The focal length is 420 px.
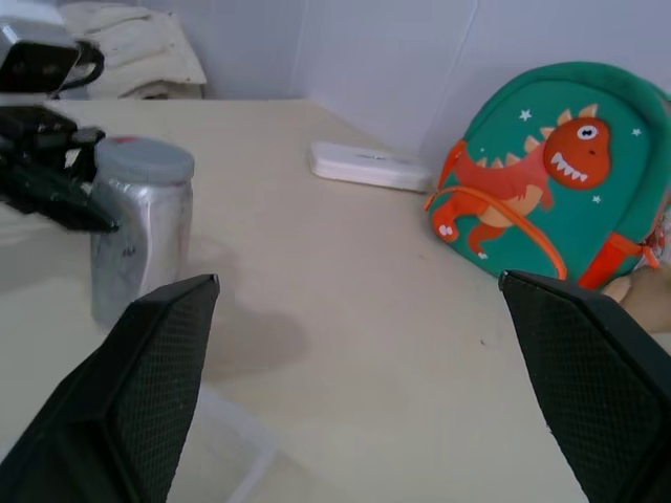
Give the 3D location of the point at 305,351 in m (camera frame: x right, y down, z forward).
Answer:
(-0.020, 0.087, 0.352)

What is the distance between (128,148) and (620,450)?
260mm

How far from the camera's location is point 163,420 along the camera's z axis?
70 mm

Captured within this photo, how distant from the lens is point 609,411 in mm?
65

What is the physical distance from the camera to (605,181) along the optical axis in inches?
17.63

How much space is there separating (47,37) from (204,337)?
222mm

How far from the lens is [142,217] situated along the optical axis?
0.781 feet

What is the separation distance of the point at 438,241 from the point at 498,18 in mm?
383

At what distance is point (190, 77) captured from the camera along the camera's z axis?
3.828ft

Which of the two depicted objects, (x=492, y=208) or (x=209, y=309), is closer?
(x=209, y=309)

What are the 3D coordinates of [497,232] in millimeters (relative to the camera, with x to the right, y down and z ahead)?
(206, -20, 508)

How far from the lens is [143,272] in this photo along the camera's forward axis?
254 millimetres

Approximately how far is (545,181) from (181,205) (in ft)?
1.362

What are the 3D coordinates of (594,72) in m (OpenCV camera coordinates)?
(0.300, -0.198, 0.465)

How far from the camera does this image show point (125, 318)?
0.242 feet

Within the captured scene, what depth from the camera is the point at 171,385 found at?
73mm

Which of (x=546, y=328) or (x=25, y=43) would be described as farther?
(x=25, y=43)

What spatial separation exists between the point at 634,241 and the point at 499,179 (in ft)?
0.520

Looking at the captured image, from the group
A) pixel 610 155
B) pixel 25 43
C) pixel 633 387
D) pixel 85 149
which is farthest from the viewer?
pixel 610 155

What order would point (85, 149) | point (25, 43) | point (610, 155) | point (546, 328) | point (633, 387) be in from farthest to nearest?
point (610, 155), point (85, 149), point (25, 43), point (546, 328), point (633, 387)

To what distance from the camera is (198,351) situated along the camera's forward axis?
3.53 inches

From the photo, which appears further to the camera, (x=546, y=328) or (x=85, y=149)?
(x=85, y=149)

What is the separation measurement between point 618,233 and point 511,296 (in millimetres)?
440
